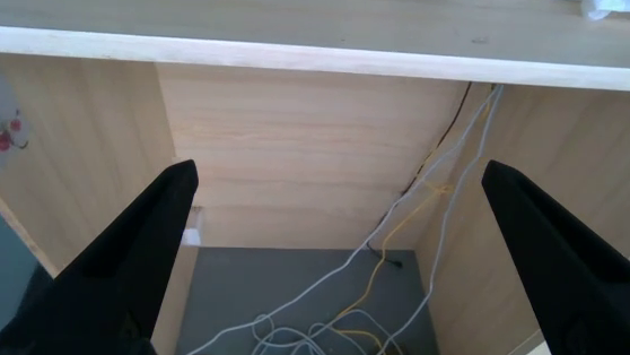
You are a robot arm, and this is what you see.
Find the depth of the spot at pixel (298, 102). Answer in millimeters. 887 millimeters
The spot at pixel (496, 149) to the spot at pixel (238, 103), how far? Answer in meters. 0.608 meters
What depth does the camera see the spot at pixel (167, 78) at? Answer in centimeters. 83.3 centimeters
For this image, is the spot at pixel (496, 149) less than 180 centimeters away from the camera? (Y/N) Y
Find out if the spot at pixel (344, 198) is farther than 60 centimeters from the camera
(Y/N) Y
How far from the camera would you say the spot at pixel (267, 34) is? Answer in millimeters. 282 millimeters
